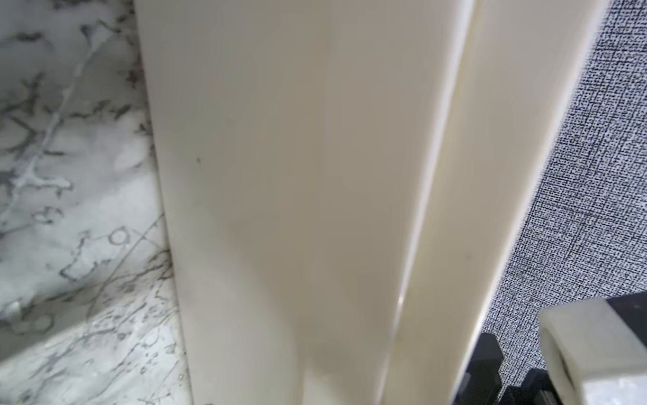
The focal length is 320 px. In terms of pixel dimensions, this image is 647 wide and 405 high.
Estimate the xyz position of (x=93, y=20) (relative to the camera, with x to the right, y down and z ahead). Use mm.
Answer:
(-47, -34, 68)

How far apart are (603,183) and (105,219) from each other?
1.853 ft

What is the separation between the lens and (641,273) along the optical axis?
0.435 metres

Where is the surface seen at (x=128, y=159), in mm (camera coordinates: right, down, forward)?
(-48, -10, 80)

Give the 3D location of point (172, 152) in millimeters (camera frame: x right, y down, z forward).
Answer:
(-39, -12, 83)

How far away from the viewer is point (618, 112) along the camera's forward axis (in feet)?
1.350

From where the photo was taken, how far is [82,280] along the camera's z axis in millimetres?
78

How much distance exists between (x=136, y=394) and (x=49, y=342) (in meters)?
0.038

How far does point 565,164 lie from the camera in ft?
1.502

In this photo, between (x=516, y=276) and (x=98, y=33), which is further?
(x=516, y=276)

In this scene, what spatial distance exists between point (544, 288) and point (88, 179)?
624 mm

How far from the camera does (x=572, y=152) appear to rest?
45.0 centimetres

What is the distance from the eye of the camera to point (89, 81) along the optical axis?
0.229 feet

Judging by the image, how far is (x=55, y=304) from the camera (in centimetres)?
7.4

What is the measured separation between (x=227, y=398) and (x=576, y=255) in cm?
55.7

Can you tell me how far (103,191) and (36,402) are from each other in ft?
0.178

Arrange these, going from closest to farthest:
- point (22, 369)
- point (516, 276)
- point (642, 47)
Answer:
point (22, 369), point (642, 47), point (516, 276)

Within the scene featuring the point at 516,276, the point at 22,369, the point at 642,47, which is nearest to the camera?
the point at 22,369

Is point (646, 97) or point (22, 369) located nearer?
point (22, 369)

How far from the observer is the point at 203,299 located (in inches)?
3.87

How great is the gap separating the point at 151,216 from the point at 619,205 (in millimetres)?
566

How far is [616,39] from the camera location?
1.297 ft

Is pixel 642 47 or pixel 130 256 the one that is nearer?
pixel 130 256
